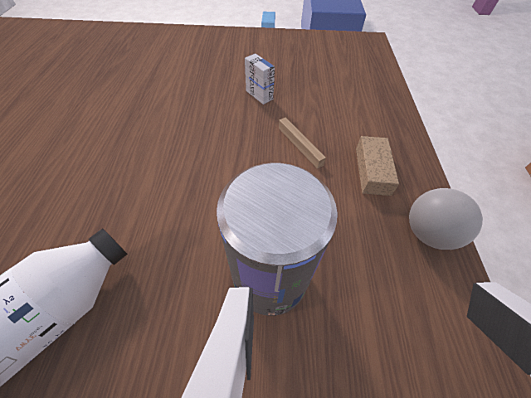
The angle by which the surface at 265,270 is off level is 90 deg.
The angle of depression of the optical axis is 55 deg.
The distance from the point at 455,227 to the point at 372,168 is 9.8 centimetres.
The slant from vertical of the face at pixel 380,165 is 90 deg.
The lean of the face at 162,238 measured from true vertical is 90 deg.
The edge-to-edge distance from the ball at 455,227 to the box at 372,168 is 2.4 centimetres.
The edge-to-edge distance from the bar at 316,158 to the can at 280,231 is 11.0 centimetres.
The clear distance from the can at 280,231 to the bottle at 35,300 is 8.9 centimetres.
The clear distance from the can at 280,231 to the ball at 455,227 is 10.6 centimetres.
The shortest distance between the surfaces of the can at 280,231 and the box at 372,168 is 10.7 centimetres.
